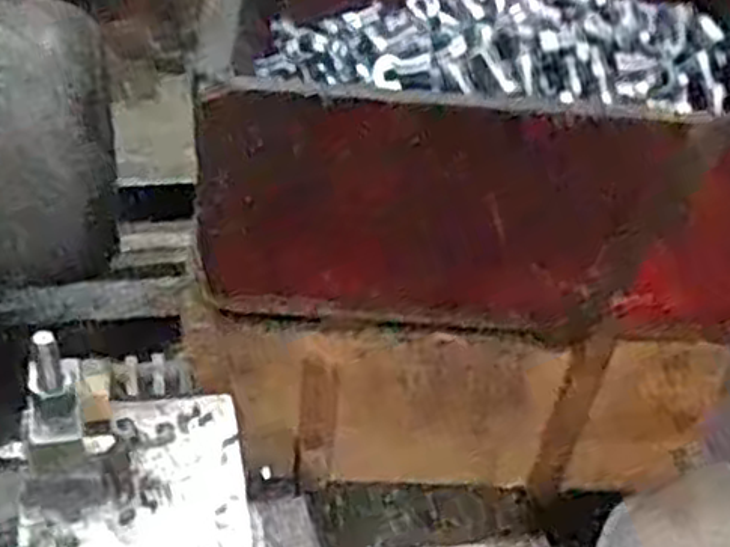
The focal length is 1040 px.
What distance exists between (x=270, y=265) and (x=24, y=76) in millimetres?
193

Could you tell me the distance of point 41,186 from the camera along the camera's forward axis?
2.116 ft

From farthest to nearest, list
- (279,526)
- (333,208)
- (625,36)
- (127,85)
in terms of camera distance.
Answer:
(127,85)
(625,36)
(333,208)
(279,526)

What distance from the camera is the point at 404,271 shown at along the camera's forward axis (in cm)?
64.1

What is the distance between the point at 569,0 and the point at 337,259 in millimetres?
240

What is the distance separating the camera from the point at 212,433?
1.760ft

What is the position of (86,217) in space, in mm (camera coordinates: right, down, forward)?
(-176, -35, 653)

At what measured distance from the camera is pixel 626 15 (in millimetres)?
718

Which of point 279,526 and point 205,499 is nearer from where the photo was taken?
point 205,499

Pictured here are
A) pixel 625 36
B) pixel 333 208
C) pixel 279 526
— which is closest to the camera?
pixel 279 526

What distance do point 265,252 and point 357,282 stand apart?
0.060 meters

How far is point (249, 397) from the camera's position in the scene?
0.682m

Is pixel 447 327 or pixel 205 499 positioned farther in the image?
pixel 447 327

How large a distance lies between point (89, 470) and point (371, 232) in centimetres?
22.4

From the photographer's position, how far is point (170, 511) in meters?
0.499

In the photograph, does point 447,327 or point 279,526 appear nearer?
point 279,526

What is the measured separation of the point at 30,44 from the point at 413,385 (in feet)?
1.072

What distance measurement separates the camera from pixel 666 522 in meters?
0.596

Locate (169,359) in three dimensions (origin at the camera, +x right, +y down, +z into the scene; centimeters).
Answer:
(-11.6, 5.0, 60.5)

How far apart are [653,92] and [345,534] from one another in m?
0.354

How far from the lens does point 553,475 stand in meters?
0.755

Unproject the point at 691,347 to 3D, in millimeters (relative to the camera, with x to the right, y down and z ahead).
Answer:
(206, 48, 681)

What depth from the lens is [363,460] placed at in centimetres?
73.5
